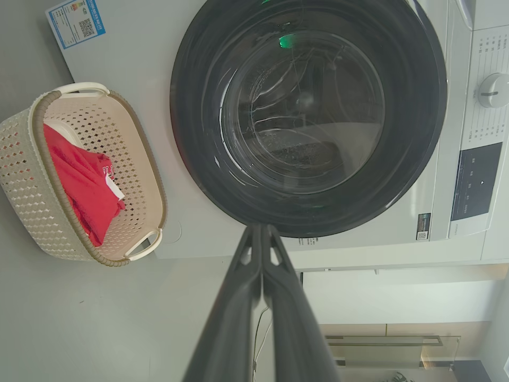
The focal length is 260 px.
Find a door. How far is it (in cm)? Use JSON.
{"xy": [309, 116], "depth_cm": 50.7}
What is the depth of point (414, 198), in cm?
51.4
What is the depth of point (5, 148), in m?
0.321
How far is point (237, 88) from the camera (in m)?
0.476
